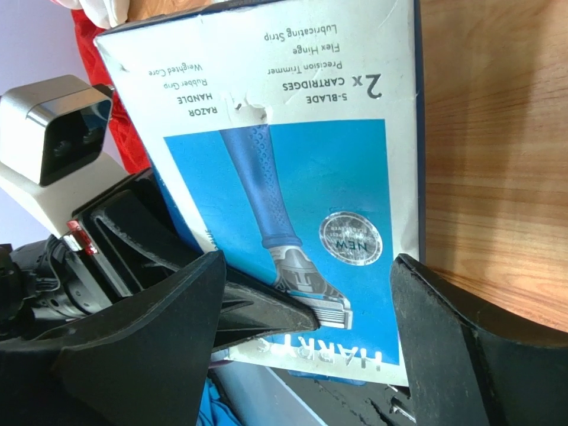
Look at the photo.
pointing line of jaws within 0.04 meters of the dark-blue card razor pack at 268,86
no
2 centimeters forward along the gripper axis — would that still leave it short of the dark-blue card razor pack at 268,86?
yes
